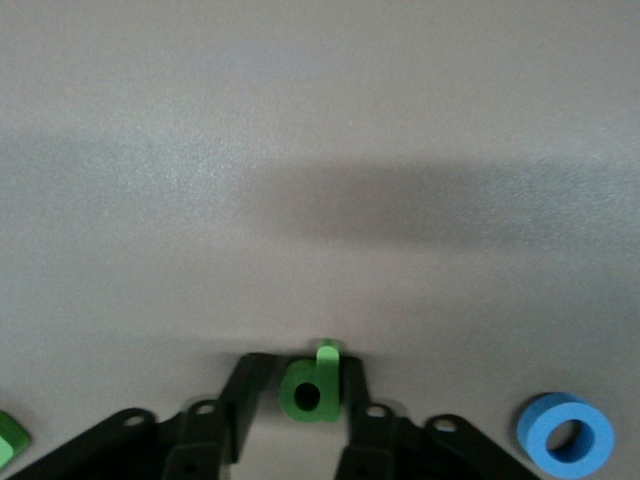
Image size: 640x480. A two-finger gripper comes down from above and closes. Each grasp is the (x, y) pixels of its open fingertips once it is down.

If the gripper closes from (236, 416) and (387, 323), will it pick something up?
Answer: Yes

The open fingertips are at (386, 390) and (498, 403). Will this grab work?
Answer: No

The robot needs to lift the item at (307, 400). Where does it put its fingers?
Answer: [[253, 372], [365, 382]]

